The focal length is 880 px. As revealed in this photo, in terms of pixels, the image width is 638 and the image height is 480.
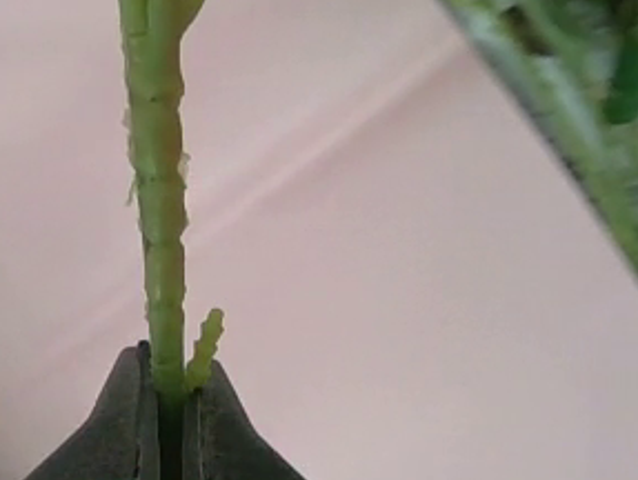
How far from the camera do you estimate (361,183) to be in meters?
0.359

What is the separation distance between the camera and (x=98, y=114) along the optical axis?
15.37 inches

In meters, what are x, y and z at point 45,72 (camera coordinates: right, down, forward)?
(-0.128, -0.079, 0.397)

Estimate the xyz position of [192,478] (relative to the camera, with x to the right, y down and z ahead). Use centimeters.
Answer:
(-1.3, 2.5, 9.0)

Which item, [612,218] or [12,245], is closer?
[612,218]

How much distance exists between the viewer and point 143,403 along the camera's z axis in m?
0.112

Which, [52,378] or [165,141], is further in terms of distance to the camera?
[52,378]

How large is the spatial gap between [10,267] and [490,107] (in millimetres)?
234

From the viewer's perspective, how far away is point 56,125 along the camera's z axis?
0.398m

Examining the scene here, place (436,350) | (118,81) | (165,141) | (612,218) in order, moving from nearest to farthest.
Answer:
1. (165,141)
2. (612,218)
3. (436,350)
4. (118,81)

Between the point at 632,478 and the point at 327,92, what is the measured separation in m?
0.187

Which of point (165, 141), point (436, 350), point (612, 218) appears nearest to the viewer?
point (165, 141)

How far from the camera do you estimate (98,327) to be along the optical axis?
1.312ft

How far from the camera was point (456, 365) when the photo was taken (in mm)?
354

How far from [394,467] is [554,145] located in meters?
0.142

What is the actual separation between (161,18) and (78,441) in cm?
5.2

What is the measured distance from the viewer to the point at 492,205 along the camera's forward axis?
0.345 metres

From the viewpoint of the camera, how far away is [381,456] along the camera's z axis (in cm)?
36.6

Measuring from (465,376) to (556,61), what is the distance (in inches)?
4.87

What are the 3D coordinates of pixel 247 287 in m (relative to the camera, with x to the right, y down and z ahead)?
(-0.031, 0.021, 0.377)

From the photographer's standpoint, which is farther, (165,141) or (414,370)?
(414,370)

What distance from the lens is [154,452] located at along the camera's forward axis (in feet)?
0.314

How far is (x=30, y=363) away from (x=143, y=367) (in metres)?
0.308
